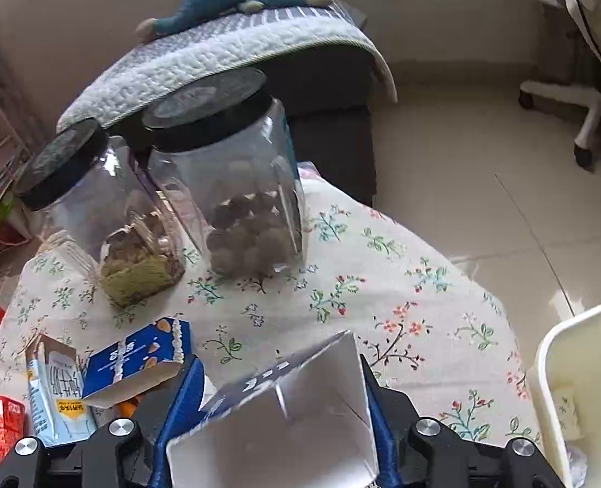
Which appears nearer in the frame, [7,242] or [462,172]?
[462,172]

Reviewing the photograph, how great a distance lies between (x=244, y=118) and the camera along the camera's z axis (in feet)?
0.652

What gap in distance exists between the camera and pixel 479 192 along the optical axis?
67.6 cm

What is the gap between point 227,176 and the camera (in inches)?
8.59

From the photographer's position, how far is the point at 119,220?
0.244m

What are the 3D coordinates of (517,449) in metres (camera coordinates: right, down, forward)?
(0.057, 0.049, 0.060)

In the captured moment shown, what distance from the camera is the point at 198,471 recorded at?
67 millimetres

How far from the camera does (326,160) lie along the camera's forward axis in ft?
1.905

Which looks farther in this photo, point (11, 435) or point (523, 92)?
point (523, 92)

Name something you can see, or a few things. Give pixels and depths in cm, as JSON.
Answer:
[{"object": "open blue-and-white carton", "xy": [272, 448], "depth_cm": 7.4}]

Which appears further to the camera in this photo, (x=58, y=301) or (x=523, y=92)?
(x=523, y=92)

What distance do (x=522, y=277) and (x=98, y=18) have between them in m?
1.328

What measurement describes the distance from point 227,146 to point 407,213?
0.536 metres

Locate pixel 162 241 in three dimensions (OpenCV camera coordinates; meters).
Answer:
(-0.128, -0.004, 0.296)

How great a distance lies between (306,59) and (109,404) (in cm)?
46.9

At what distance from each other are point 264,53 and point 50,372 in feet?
1.509

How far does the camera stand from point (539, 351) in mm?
201

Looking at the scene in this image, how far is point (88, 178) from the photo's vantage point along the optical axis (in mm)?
211
